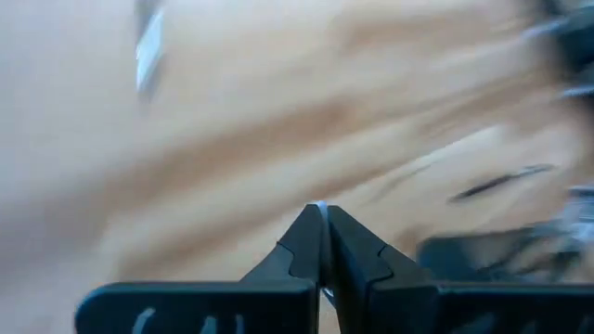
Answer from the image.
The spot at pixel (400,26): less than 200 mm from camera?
no
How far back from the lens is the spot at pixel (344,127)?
288 mm
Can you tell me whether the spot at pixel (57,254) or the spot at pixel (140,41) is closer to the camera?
the spot at pixel (57,254)
